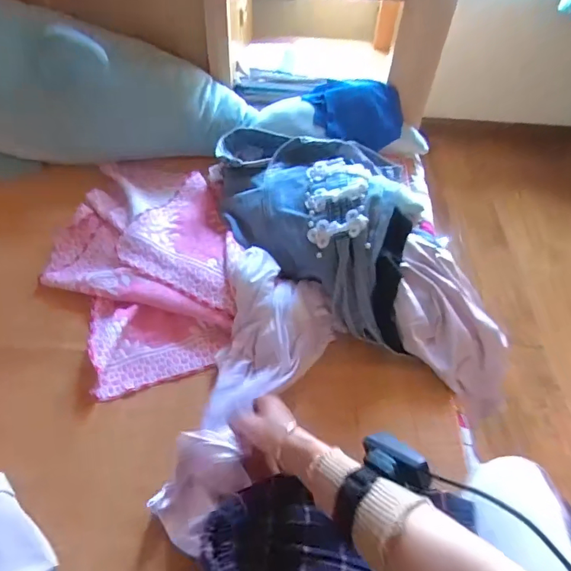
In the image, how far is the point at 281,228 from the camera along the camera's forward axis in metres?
0.709

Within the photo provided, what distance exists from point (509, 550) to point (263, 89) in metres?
0.937

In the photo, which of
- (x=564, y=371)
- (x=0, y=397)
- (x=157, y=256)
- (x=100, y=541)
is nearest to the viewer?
(x=100, y=541)

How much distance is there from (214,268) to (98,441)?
11.65 inches

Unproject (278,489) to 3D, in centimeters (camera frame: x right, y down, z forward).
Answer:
(-0.8, 24.9, 55.2)

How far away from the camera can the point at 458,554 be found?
1.087ft

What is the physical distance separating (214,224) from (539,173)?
1.170 meters

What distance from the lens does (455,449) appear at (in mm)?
628

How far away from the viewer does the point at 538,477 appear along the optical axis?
0.555 metres

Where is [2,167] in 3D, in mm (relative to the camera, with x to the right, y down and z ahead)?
(-584, -244, 933)

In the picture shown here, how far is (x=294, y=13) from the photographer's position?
1462 millimetres

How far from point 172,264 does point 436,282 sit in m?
0.418

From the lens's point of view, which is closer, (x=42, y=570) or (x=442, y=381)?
(x=42, y=570)

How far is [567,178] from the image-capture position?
4.911 ft

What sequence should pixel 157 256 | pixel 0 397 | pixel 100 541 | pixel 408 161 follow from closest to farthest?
pixel 100 541 < pixel 0 397 < pixel 157 256 < pixel 408 161

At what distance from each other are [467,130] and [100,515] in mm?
1457

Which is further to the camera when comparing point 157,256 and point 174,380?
point 157,256

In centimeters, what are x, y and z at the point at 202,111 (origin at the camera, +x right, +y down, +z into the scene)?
(-16.8, -35.0, 91.2)

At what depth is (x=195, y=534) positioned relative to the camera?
496 mm

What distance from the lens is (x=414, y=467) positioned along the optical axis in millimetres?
419

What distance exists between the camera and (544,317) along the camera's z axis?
4.099 ft

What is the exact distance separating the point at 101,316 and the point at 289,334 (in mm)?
302

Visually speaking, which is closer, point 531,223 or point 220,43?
point 220,43
